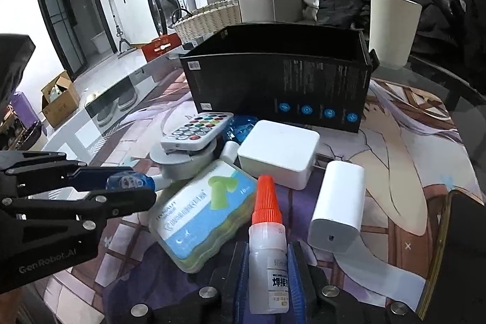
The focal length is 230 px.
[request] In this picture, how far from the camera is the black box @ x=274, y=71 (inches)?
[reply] 6.9 in
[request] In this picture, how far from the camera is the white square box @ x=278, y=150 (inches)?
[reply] 6.6 in
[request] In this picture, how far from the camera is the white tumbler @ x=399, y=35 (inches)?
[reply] 9.4 in
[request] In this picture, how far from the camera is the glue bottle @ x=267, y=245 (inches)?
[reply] 4.6 in
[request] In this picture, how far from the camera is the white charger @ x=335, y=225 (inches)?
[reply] 4.5 in
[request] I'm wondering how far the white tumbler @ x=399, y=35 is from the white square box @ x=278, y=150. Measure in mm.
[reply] 295 mm
